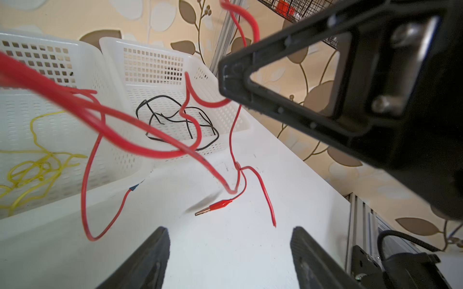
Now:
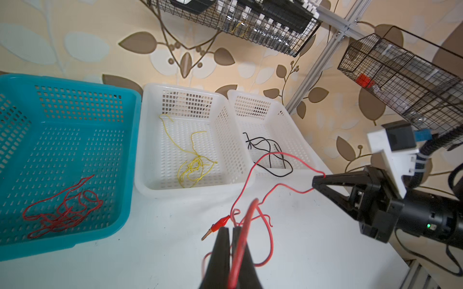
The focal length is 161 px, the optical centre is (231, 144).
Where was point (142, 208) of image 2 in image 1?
out of view
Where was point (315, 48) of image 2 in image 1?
out of view
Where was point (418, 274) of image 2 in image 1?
[356, 205]
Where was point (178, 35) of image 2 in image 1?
out of view
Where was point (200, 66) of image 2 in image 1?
out of view
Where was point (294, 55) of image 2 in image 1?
out of view
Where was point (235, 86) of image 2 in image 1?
[117, 32]
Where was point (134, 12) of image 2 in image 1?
out of view
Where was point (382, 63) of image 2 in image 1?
out of view
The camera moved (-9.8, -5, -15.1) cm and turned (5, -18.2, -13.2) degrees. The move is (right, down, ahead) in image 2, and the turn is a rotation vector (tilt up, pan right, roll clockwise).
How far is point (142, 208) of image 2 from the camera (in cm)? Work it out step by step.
In image 1: out of view, so can't triangulate
Estimated depth ≈ 36.5 cm
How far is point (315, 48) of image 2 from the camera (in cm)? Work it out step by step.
In image 1: out of view, so can't triangulate
Estimated depth ≈ 67.2 cm
